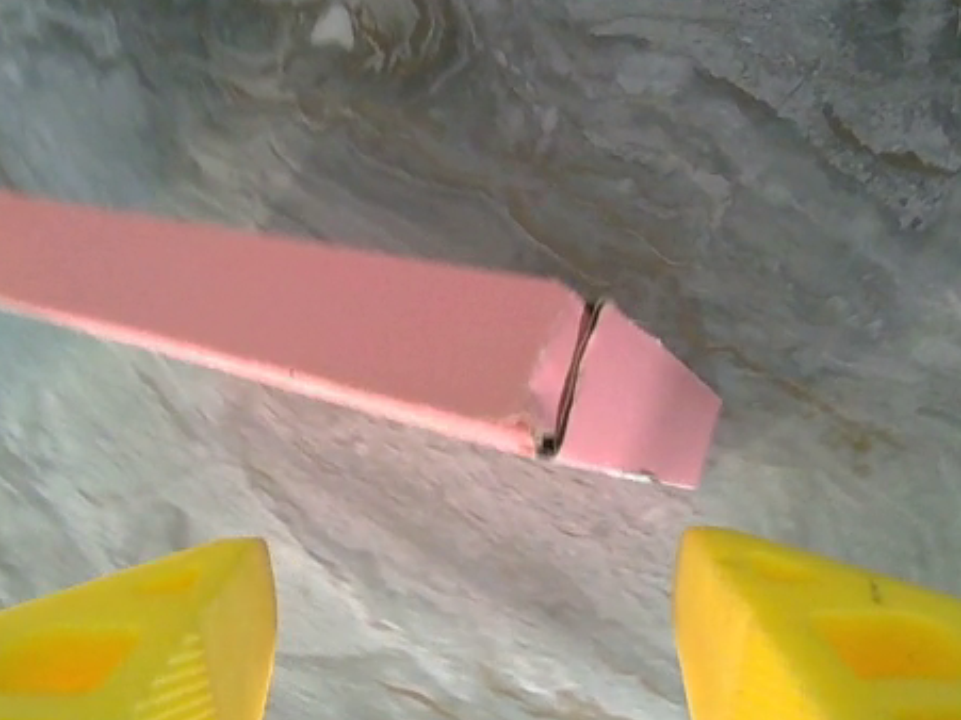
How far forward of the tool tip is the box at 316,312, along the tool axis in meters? 0.068 m
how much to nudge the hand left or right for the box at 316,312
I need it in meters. 0.029 m left
